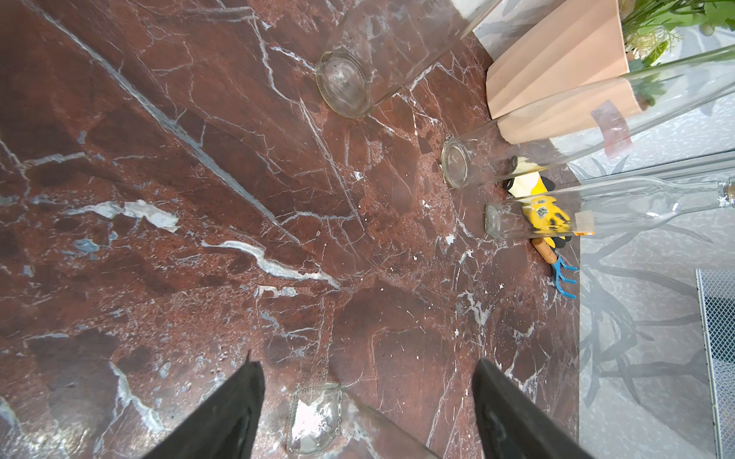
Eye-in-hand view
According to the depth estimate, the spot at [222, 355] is 19.8 cm from the camera.
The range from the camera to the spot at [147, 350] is 17.3 cm.
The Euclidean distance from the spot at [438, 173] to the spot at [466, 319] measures 20.7 cm.
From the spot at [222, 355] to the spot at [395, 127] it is 29.0 cm.
